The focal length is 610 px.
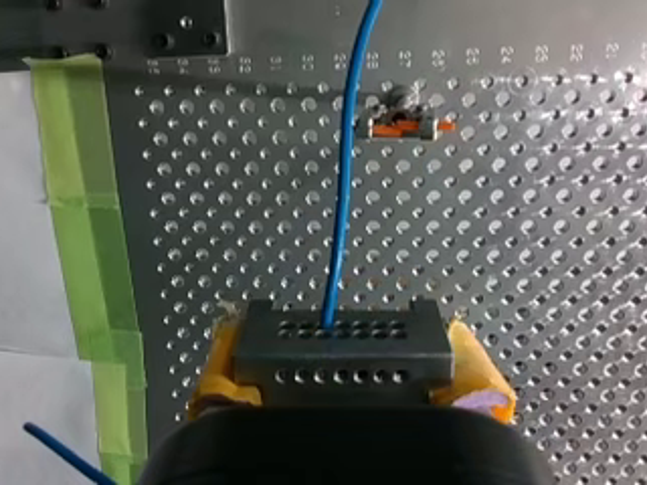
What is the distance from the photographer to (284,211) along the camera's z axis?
0.410m

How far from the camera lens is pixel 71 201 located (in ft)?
1.402

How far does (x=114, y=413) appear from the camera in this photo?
1.549ft

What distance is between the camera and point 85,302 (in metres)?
0.448

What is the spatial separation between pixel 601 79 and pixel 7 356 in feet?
1.514

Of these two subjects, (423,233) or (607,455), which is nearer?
(423,233)

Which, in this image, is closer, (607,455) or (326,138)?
(326,138)

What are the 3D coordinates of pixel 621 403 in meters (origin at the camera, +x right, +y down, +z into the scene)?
(0.207, 0.111, 0.418)

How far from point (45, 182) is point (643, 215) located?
0.396m

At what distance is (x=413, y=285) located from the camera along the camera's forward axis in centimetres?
41.3

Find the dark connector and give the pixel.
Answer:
[342,344]

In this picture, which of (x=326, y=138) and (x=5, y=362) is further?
(x=5, y=362)

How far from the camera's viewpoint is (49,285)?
449mm

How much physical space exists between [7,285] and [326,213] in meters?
0.245

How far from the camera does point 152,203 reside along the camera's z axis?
0.420 meters

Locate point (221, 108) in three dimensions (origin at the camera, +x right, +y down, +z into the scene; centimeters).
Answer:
(-6.6, -8.7, 39.7)

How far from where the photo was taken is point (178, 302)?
43.9cm

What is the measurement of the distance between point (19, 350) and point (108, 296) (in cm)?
9.1
